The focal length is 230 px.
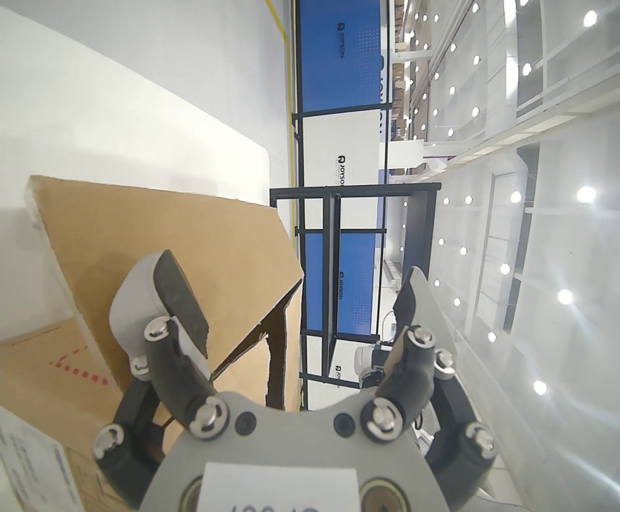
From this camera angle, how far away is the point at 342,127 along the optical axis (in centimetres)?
273.0

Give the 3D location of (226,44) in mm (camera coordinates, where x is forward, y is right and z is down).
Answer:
(1455, -460, -1430)

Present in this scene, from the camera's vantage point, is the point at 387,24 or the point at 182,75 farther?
the point at 387,24

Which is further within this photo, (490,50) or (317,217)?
(490,50)

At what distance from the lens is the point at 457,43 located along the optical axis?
4.20 m

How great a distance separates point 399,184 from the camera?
738mm

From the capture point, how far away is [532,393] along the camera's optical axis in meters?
3.58

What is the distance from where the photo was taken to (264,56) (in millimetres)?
2019

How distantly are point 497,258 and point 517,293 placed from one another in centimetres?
72.7

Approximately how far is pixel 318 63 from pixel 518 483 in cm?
698.1

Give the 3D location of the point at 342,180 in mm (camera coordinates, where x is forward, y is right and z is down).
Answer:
(2859, 574, -991)

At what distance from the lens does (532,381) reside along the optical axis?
3.62 metres

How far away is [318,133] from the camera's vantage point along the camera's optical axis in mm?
2827

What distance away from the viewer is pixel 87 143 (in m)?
0.20

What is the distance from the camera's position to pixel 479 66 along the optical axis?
12.533 ft

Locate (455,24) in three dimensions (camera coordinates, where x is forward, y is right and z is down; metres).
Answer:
(3.780, 2.897, -4.305)

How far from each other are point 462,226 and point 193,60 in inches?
237.34

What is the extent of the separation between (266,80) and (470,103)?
172.12 inches

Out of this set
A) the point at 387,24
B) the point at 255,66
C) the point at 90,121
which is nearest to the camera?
the point at 90,121

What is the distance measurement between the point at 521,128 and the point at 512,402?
465.5cm

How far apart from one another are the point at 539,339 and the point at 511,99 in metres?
3.96

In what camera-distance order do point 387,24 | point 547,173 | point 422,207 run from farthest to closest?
point 547,173 → point 387,24 → point 422,207

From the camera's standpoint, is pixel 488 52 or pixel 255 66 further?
pixel 488 52
